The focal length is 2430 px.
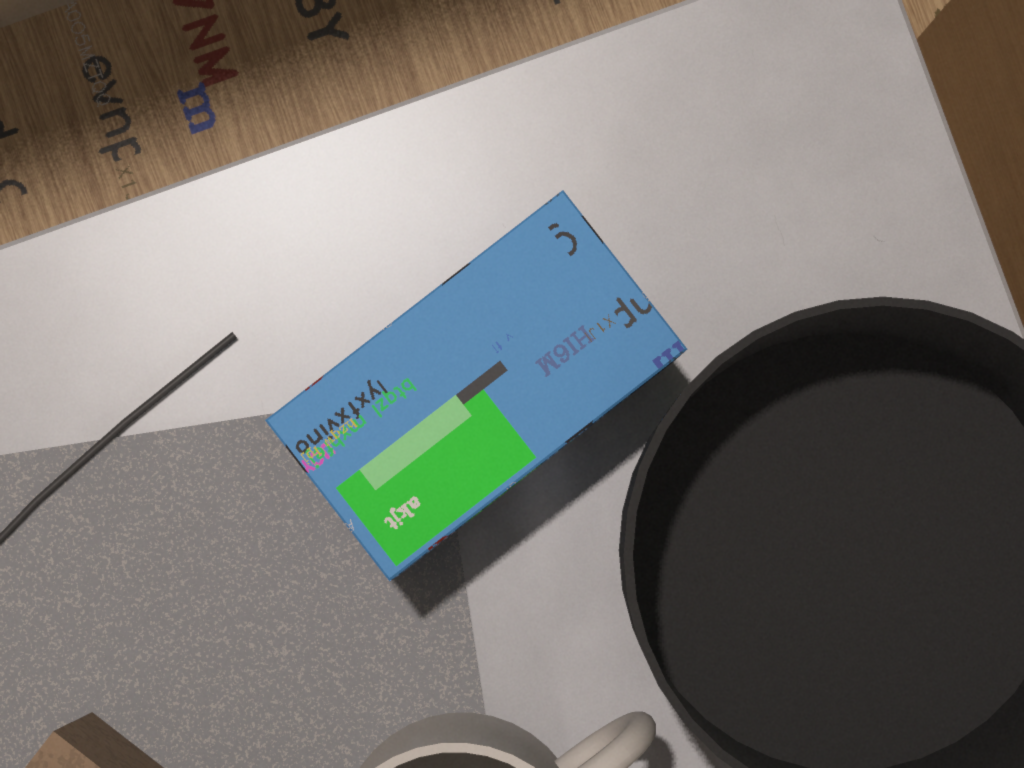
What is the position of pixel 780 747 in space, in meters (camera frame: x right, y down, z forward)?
(0.097, 0.132, 0.880)

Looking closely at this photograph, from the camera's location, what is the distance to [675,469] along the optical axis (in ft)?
2.902

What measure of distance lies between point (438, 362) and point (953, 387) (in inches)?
7.82

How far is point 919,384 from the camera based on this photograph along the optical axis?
34.89 inches

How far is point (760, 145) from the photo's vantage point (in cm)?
89.5

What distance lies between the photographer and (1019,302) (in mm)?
1304

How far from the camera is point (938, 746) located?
880 millimetres

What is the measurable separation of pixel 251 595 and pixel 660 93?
23.7cm

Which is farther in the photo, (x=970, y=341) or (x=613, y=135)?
(x=613, y=135)

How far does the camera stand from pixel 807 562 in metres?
0.883

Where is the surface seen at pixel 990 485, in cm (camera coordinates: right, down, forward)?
(17.4, 3.7, 88.4)

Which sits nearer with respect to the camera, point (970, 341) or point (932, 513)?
point (970, 341)

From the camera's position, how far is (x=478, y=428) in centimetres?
81.5

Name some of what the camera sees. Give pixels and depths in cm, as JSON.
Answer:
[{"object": "box", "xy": [476, 385], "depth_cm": 81.5}]

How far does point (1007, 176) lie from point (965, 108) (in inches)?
2.16

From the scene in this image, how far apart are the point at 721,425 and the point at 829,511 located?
0.164ft

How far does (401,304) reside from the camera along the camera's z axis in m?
0.892
